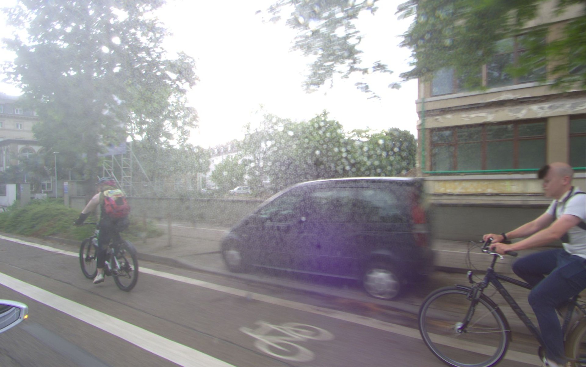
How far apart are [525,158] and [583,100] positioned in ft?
21.4

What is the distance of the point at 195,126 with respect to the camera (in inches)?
1465

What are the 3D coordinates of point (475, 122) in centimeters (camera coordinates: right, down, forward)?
(947, -332, 1559)

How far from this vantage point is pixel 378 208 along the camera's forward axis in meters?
5.39

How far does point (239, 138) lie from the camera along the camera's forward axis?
141 ft

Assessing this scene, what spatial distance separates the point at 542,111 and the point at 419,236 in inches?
582

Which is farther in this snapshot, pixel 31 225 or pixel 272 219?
pixel 31 225

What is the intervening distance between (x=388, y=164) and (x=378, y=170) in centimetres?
382

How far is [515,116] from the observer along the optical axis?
1473cm

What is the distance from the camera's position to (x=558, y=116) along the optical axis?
13910mm

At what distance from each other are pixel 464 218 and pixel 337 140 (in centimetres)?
2957

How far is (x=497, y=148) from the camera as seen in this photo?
20.2 meters

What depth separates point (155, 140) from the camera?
31.6 metres

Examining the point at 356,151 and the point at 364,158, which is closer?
the point at 364,158

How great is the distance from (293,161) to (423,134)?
3160 centimetres

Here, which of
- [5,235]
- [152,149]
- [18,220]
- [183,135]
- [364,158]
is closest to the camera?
[5,235]

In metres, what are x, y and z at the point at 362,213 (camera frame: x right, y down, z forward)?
(1.07, 0.36, 4.66)

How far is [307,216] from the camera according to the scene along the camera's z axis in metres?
5.07

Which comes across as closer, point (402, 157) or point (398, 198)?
point (398, 198)

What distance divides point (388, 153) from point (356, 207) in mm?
68374

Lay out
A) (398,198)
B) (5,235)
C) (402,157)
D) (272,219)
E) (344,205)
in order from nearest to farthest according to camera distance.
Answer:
(398,198) → (272,219) → (344,205) → (5,235) → (402,157)

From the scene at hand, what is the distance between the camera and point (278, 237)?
5.30m

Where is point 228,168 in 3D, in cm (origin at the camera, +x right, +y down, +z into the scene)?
(-1500, -451, 6885)
